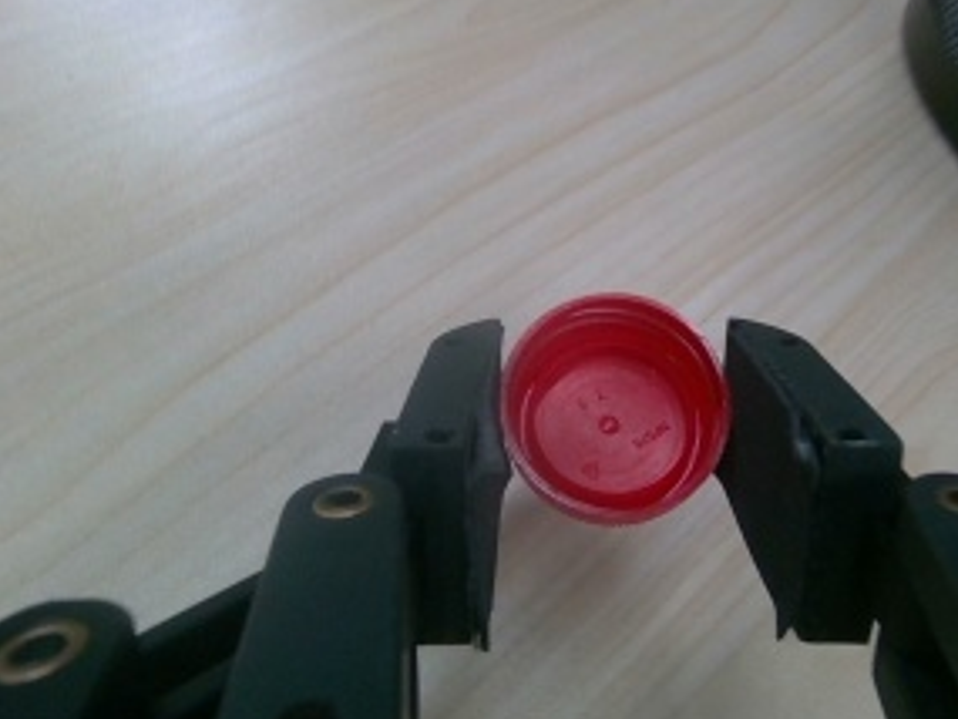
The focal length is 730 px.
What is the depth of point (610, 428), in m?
0.097
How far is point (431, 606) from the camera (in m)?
0.077
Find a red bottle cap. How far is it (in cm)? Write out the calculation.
Location: (613, 408)
Opposite edges: (616, 293), (616, 522)
Size in pixels = 522 − 293 = 229 px
Physical size ≈ 2.9 cm
Depth = focal length × physical size ÷ size in pixels = 730 × 2.9 ÷ 229 = 9.2 cm
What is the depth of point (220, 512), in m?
0.127
